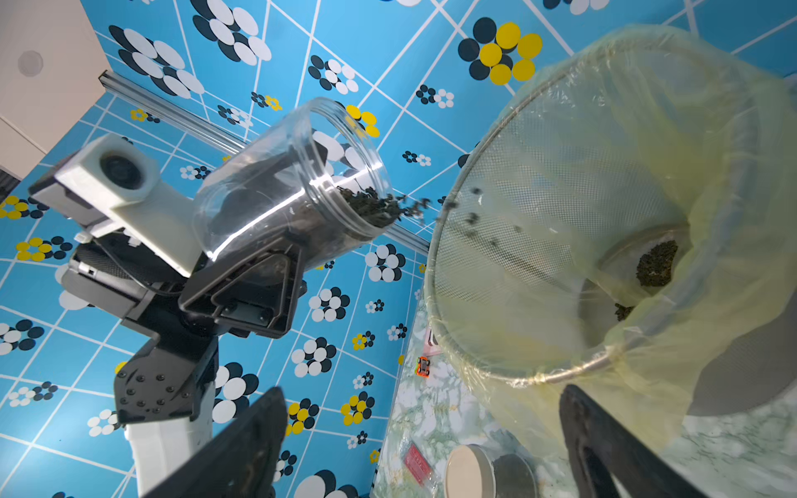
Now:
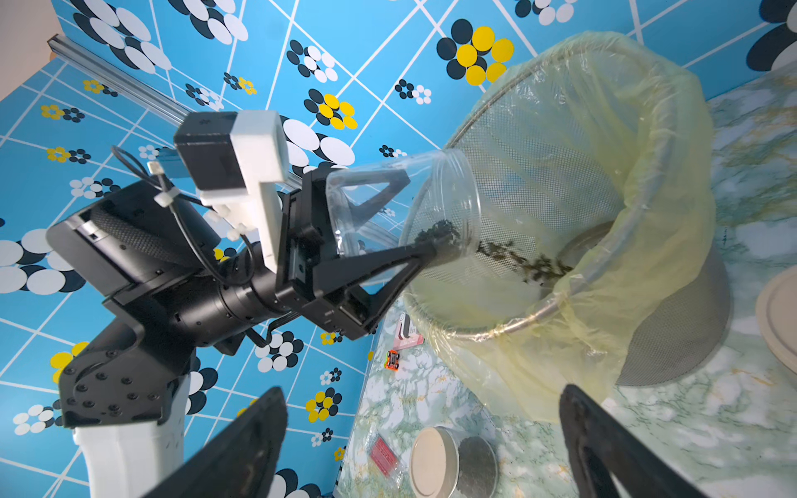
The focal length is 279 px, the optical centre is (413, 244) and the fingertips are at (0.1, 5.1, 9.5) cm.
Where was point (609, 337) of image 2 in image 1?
[671, 386]
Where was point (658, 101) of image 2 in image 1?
[733, 116]
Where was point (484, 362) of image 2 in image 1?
[523, 406]
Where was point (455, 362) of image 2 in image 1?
[491, 402]
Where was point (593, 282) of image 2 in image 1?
[653, 336]
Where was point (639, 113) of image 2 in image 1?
[704, 125]
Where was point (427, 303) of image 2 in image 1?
[458, 332]
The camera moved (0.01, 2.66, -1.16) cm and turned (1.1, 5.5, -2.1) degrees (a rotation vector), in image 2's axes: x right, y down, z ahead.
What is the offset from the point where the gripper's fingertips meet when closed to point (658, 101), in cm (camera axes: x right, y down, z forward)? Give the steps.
In image 1: (733, 116)
Lens distortion: small, but non-square pixels can throw off triangulation
Depth by eye ≈ 15.5 cm
Right of the camera ≈ 13.6 cm
Down from the camera ≈ -7.4 cm
From the fingertips = (right, down, depth) − fingertips = (13.6, -7.4, 15.5) − (0.1, 5.1, 9.5) = (13.5, -12.5, 6.0) cm
If I closed now, would that point be between the fingertips? no
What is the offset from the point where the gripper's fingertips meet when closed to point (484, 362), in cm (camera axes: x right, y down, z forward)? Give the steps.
In image 1: (523, 406)
Lens distortion: small
Without the rotation = (523, 406) rotated by (-1.1, -5.5, 2.1) degrees = (488, 411)
Shift in y = 411 − 362 = 49 px
Pixels from centre = 411 − 244 = 167 px
Depth = (focal length × move down − pixels from centre × move ahead) ÷ shift = (279 × 2.66 − 167 × (-1.16)) ÷ 49 = (742.14 − (-193.72)) ÷ 49 = 935.86 ÷ 49 = 19.1 cm
Right of the camera ≈ 4.8 cm
Down from the camera ≈ 7.6 cm
From the fingertips = (right, down, depth) − fingertips = (4.8, 7.6, 19.1) − (0.1, 5.1, 9.5) = (4.7, 2.5, 9.6) cm
If I closed now, would that point be between the fingertips? no
